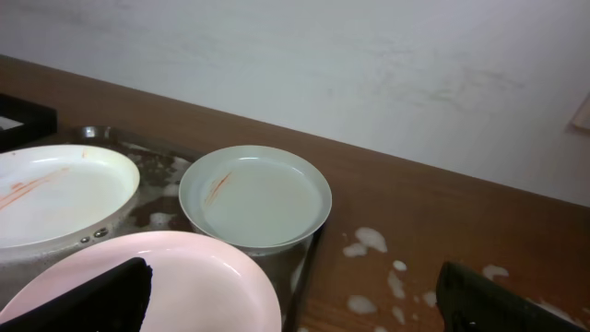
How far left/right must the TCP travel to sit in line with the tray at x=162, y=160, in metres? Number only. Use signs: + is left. +0.196
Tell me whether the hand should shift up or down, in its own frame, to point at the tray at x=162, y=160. down
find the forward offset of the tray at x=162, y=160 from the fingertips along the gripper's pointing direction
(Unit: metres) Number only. 0.335
